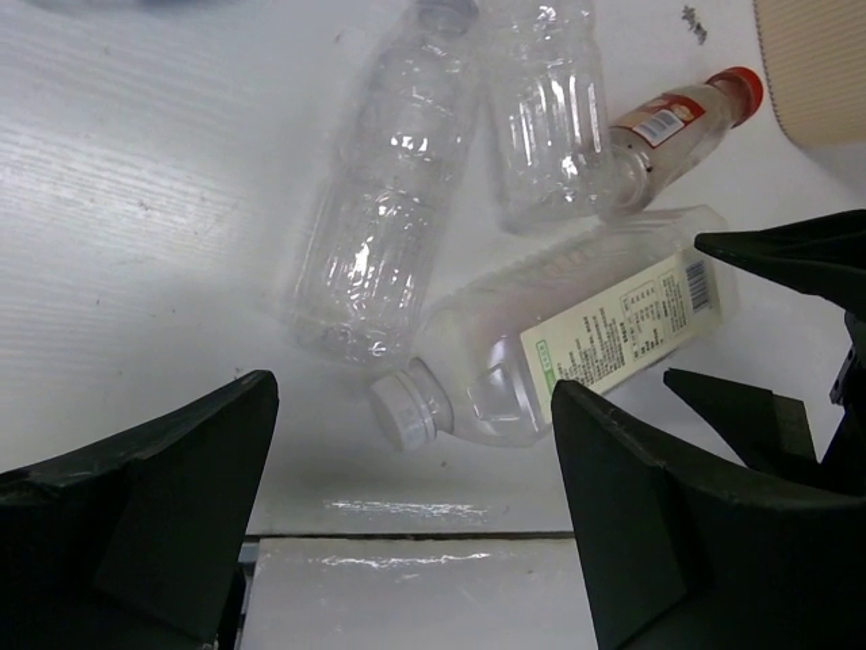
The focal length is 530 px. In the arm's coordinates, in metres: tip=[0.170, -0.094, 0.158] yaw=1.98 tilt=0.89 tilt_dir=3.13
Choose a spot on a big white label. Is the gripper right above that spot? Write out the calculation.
Big white label: at (614, 339)
Going straight down, the gripper lands at: (294, 337)
Gap right in the picture: about 0.149 m
Gap up in the picture: about 0.001 m
Picture right, in the arm's axes = (cos(yaw), sin(yaw)) = (cos(1.98), sin(1.98)) = (-0.398, 0.917)
Picture up, in the arm's axes = (-sin(yaw), cos(yaw)) = (-0.917, -0.398)
Move = gap right * picture right + gap up * picture up = 0.149 * (-0.398, 0.917) + 0.001 * (-0.917, -0.398) = (-0.060, 0.136) m
Goal = tip + move = (0.170, -0.094) + (-0.060, 0.136) = (0.110, 0.042) m
Length of the move = sqrt((-0.060)^2 + 0.136^2) = 0.149 m
Lined up (within 0.02 m)? 0.149 >= 0.02, so no
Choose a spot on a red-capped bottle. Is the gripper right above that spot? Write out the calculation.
Red-capped bottle: at (677, 115)
Going straight down, the gripper lands at: (294, 337)
Gap right in the picture: about 0.222 m
Gap up in the picture: about 0.133 m
Picture right, in the arm's axes = (cos(yaw), sin(yaw)) = (cos(1.98), sin(1.98)) = (-0.398, 0.917)
Picture up, in the arm's axes = (-sin(yaw), cos(yaw)) = (-0.917, -0.398)
Move = gap right * picture right + gap up * picture up = 0.222 * (-0.398, 0.917) + 0.133 * (-0.917, -0.398) = (-0.210, 0.151) m
Goal = tip + move = (0.170, -0.094) + (-0.210, 0.151) = (-0.040, 0.057) m
Length of the move = sqrt((-0.210)^2 + 0.151^2) = 0.259 m
Lined up (within 0.02 m)? 0.259 >= 0.02, so no
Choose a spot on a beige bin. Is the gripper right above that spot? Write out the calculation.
Beige bin: at (819, 62)
Going straight down, the gripper lands at: (294, 337)
Gap right in the picture: about 0.378 m
Gap up in the picture: about 0.196 m
Picture right, in the arm's axes = (cos(yaw), sin(yaw)) = (cos(1.98), sin(1.98)) = (-0.398, 0.917)
Picture up, in the arm's axes = (-sin(yaw), cos(yaw)) = (-0.917, -0.398)
Move = gap right * picture right + gap up * picture up = 0.378 * (-0.398, 0.917) + 0.196 * (-0.917, -0.398) = (-0.330, 0.269) m
Goal = tip + move = (0.170, -0.094) + (-0.330, 0.269) = (-0.160, 0.175) m
Length of the move = sqrt((-0.330)^2 + 0.269^2) = 0.426 m
Lined up (within 0.02 m)? 0.426 >= 0.02, so no
